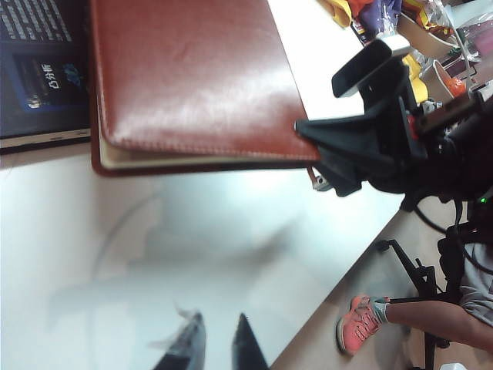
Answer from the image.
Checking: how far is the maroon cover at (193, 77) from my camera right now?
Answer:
roughly 8.7 in
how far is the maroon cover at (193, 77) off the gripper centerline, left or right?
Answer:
left by 1.2 in
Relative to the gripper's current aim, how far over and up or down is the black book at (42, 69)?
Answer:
left by 5.6 in, up by 1.2 in
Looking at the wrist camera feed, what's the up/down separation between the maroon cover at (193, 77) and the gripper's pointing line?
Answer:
up by 1.3 in
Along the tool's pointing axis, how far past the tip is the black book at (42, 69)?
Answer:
roughly 7.6 in
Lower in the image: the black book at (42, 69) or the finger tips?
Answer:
the finger tips
